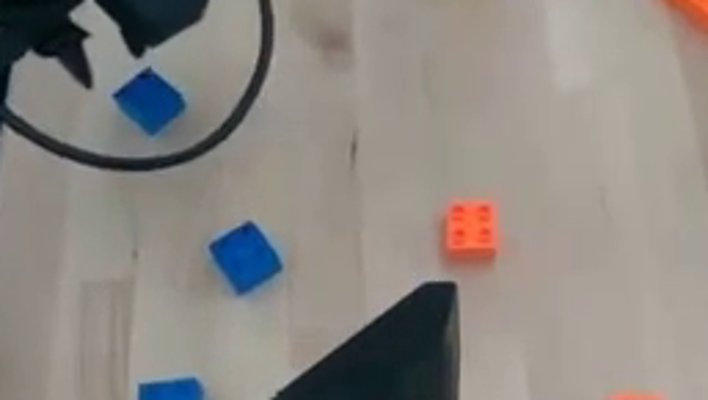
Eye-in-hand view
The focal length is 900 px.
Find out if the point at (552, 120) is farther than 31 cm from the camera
yes
